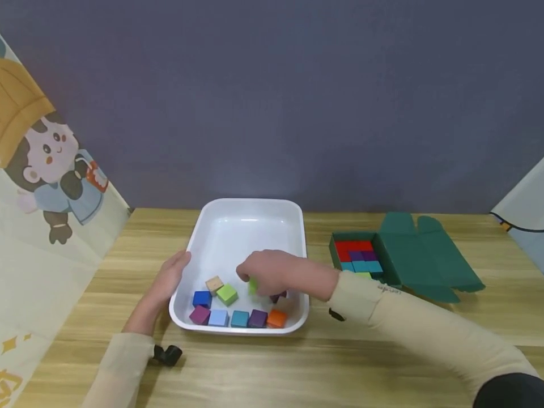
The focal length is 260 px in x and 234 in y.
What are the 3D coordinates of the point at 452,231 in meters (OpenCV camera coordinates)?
(0.477, 0.081, 0.714)

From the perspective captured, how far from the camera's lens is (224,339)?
1.590 ft

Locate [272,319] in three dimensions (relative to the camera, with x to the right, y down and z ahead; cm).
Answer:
(0.1, 24.1, 49.3)

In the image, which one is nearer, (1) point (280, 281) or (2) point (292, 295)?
(1) point (280, 281)

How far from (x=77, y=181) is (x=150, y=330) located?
367 mm

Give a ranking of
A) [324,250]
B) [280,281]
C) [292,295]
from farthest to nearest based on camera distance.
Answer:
1. [324,250]
2. [292,295]
3. [280,281]

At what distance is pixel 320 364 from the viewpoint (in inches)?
17.80

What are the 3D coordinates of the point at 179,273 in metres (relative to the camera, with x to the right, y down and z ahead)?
(-0.177, 0.149, 0.501)

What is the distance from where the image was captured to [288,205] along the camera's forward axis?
64.5 centimetres

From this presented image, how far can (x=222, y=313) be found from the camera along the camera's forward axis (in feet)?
1.63

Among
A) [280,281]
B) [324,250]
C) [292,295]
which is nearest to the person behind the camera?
[280,281]

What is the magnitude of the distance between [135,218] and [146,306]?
0.36 m

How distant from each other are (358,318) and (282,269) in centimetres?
13.1

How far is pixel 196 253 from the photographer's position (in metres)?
0.58

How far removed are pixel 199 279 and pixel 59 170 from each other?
0.36 m

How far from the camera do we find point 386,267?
1.835 feet

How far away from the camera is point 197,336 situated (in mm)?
488

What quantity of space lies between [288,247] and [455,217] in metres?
0.50

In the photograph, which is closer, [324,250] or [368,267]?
[368,267]

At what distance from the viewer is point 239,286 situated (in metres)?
0.56

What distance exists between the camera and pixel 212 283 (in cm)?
54.0

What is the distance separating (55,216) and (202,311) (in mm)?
337
